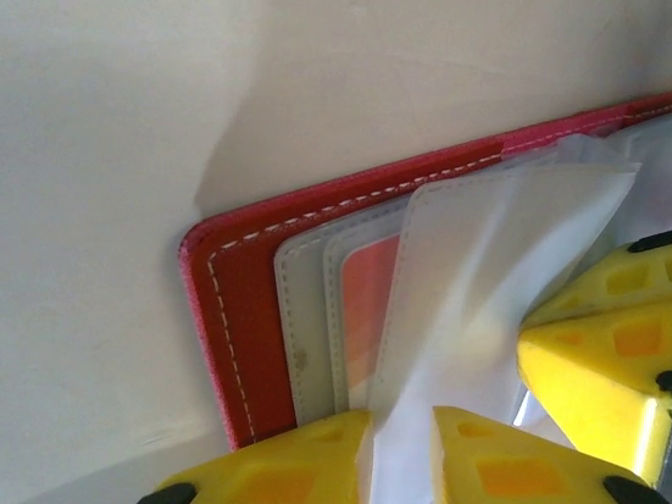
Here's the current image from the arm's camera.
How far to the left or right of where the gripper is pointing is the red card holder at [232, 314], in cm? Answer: Left by 2.3 centimeters.
